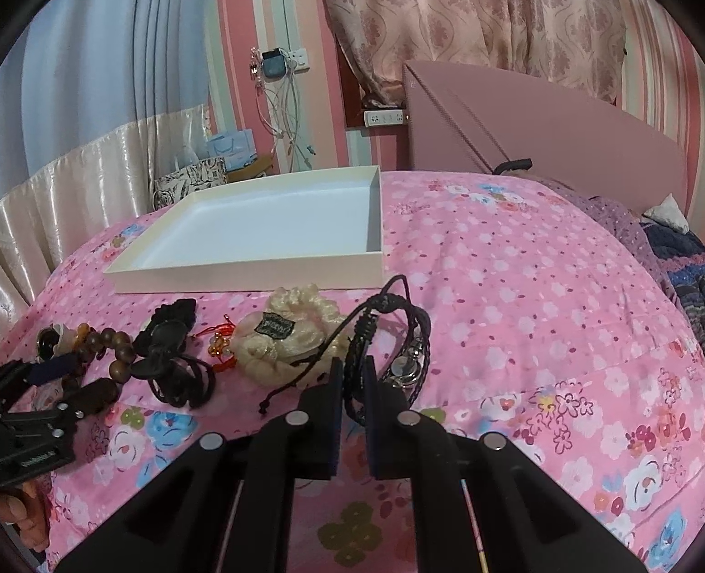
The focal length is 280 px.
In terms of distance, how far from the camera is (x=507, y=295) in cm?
19.5

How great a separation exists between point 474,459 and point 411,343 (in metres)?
0.083

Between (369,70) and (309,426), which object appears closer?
(309,426)

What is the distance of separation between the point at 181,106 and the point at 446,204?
1.094m

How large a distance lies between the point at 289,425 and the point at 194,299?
196 mm

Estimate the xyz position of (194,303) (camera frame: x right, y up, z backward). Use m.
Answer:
(-0.138, -0.015, -0.217)

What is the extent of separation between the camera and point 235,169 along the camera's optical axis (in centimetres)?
82.2

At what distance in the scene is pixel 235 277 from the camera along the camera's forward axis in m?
0.226

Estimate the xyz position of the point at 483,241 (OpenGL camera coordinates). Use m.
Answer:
(0.130, 0.045, -0.253)

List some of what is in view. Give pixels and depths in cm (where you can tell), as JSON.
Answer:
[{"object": "red-corded charm", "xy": [220, 342], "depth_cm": 18.5}, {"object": "black cord bracelet", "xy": [372, 318]}, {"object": "shallow white box", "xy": [258, 276], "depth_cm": 22.3}, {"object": "cream scrunchie", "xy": [285, 337], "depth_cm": 15.5}]

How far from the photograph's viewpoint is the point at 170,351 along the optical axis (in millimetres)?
136

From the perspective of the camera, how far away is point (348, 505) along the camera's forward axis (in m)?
0.099

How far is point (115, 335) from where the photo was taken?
0.594 feet

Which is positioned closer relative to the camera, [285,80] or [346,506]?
[346,506]

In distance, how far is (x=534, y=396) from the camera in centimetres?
12.9

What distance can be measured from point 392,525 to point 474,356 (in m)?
0.110

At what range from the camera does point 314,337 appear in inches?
6.08

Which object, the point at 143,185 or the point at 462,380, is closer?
the point at 462,380
